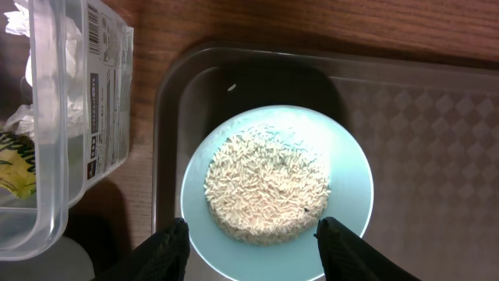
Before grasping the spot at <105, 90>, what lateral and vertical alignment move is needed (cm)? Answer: 8.1 cm left, 3.6 cm up
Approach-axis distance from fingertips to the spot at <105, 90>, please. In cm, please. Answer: 6.8 cm
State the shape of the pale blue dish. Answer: The pale blue dish is round.
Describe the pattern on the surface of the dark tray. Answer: A fine grid of small dots
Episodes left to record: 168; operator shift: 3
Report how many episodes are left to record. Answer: There are 168 episodes left to record.
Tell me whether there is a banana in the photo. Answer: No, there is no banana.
